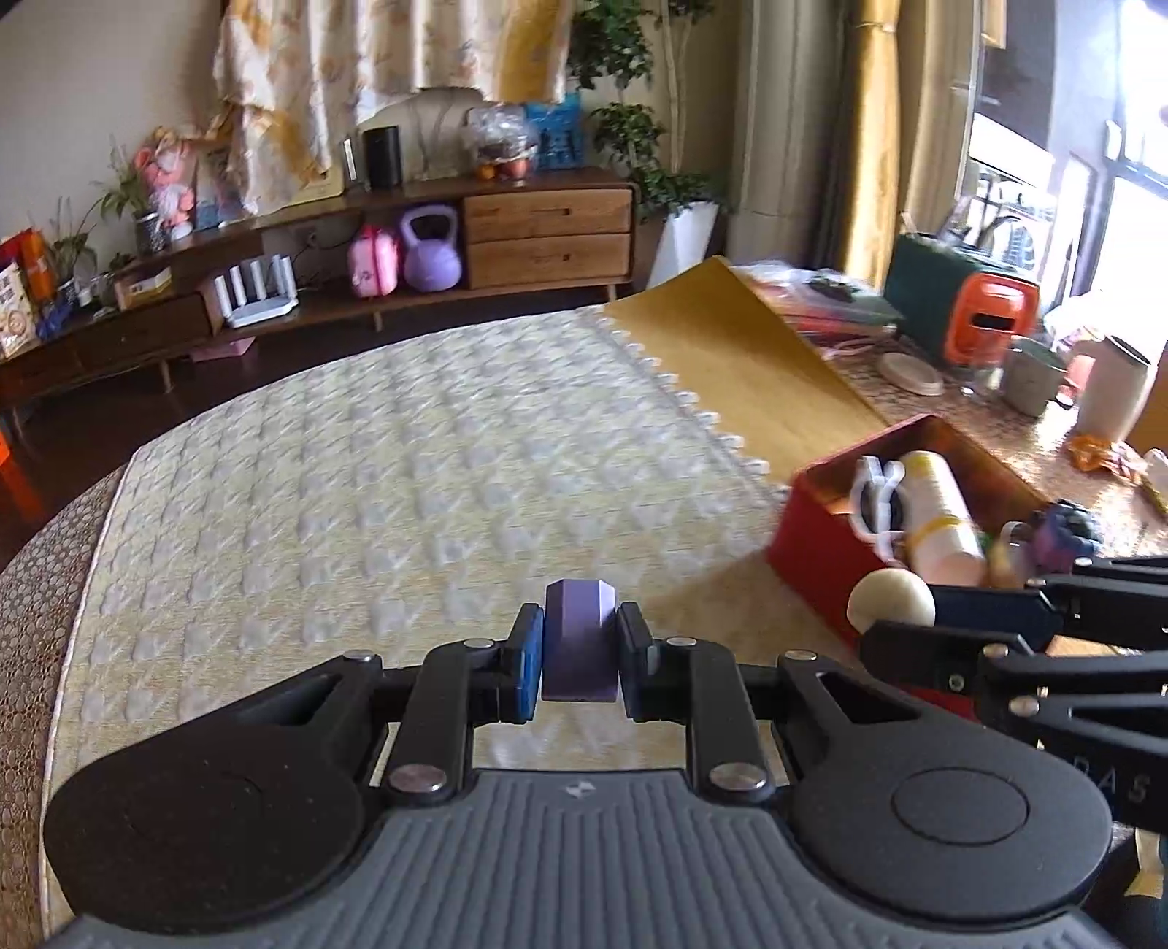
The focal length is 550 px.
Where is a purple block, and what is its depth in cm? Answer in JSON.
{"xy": [579, 636], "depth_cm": 14.3}
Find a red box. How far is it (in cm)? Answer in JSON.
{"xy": [811, 541], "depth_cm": 28.9}
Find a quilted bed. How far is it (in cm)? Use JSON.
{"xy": [409, 468], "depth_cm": 40.1}
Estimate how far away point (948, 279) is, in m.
0.491
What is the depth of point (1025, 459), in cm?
42.9
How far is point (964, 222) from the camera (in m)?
1.357
